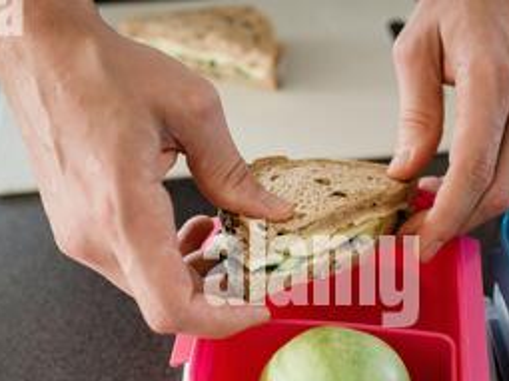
Q1. Camera-to-sandwich seen at (314, 222) range in cm?
A1. about 69.1 centimetres

Q2. Could you tell me how far apart the whole grain bread slice seen at (326, 194) and the sandwich seen at (314, 222) really are in cm?
A2. about 2.8 centimetres

Q3. Compute the depth of the whole grain bread slice seen at (326, 194) in camera coordinates. Give it in cm.
A3. about 71.3 centimetres

